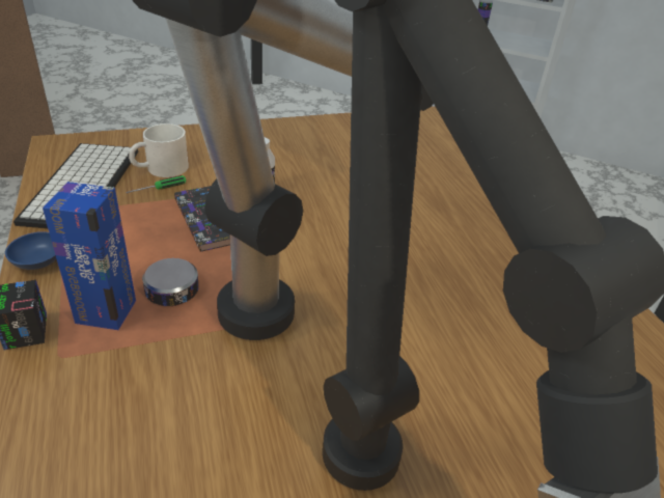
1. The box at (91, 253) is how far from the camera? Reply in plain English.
Relative to the camera, the box at (91, 253) sits at a depth of 0.767 metres.
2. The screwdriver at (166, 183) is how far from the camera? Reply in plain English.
Relative to the camera, the screwdriver at (166, 183) sits at a depth of 1.158 metres.
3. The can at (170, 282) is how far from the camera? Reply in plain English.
Relative to the camera, the can at (170, 282) sits at a depth of 0.891 metres.
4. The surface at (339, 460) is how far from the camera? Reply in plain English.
Relative to the camera, the surface at (339, 460) sits at a depth of 0.671 metres.
